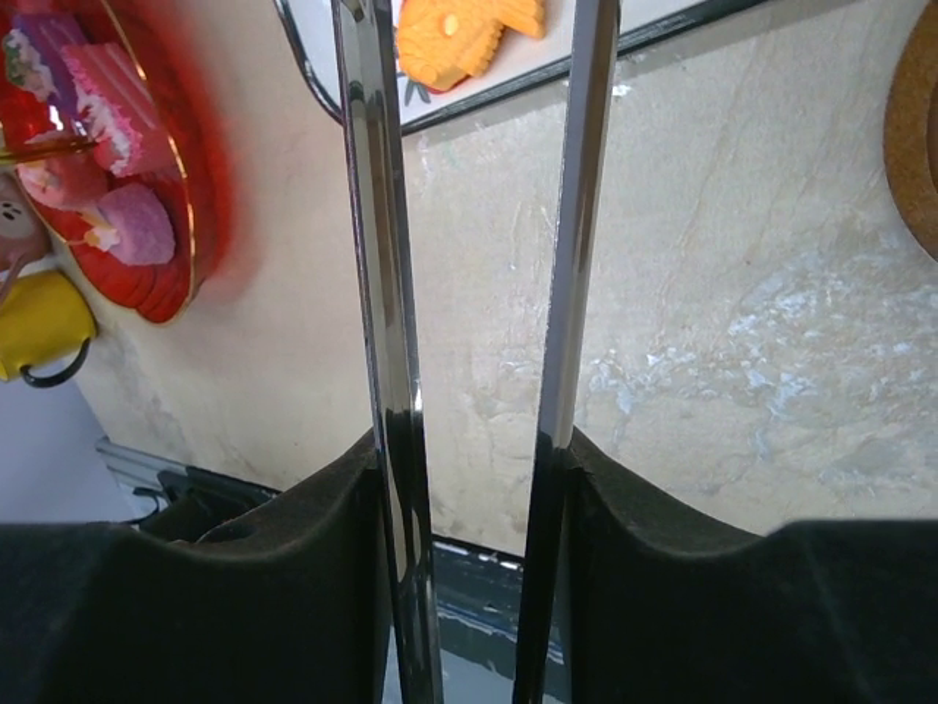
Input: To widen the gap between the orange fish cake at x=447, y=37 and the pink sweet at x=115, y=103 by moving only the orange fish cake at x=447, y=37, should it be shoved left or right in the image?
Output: right
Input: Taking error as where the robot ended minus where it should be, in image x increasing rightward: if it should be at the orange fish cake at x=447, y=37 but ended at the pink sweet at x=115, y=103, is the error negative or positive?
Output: negative
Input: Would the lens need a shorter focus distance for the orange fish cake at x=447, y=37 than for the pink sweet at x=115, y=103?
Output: yes
